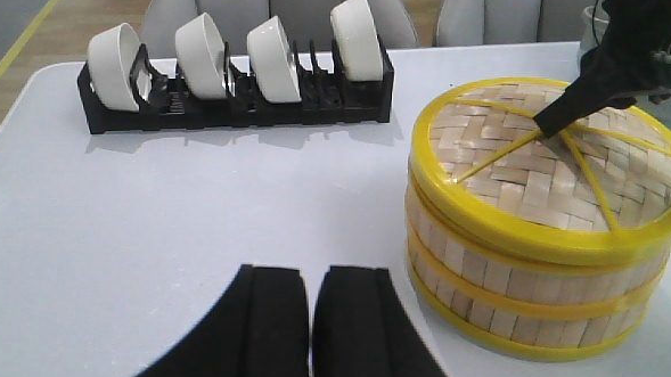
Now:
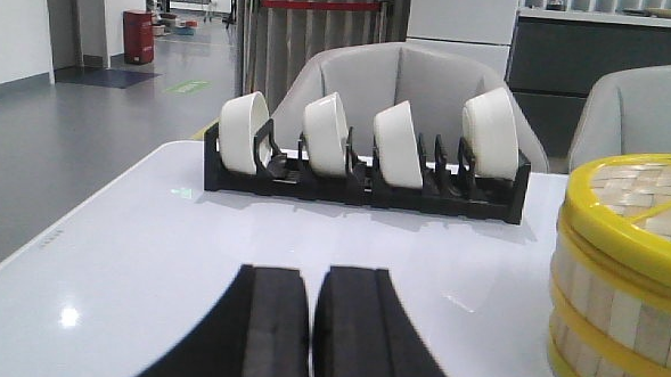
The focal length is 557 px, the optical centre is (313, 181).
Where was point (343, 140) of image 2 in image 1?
[219, 60]
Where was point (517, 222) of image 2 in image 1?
[387, 120]
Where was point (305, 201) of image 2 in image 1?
[194, 130]
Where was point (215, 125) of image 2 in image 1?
[85, 68]
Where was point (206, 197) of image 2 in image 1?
[95, 143]
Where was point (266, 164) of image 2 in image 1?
[147, 97]
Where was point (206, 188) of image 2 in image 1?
[92, 132]
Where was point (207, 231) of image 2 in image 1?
[105, 187]
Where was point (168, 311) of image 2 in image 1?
[87, 290]
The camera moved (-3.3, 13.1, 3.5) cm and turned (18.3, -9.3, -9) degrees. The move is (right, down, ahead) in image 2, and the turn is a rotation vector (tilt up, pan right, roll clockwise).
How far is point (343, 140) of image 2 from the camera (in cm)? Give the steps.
In image 1: (219, 60)
Lens distortion: small
With the camera's turn undone = (219, 60) rotated by (-18.3, 9.3, 9) degrees = (317, 234)
Parallax in y = 234 - 140 = 94 px
Pixels from centre = 234 - 181 = 53 px
Depth = (focal length × move down - pixels from centre × move ahead) / parallax = (557 × 13.1 - 53 × 3.5) / 94 = (7296.7 - 185.5) / 94 = 7111.2 / 94 = 75.7 cm
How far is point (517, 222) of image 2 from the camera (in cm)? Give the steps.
In image 1: (387, 120)
Lens distortion: small
With the camera's turn undone = (387, 120) rotated by (-18.3, 9.3, 9) degrees = (480, 321)
Parallax in y = 321 - 222 = 99 px
Pixels from centre = 321 - 181 = 140 px
Depth = (focal length × move down - pixels from centre × move ahead) / parallax = (557 × 13.1 - 140 × 3.5) / 99 = (7296.7 - 490) / 99 = 6806.7 / 99 = 68.8 cm
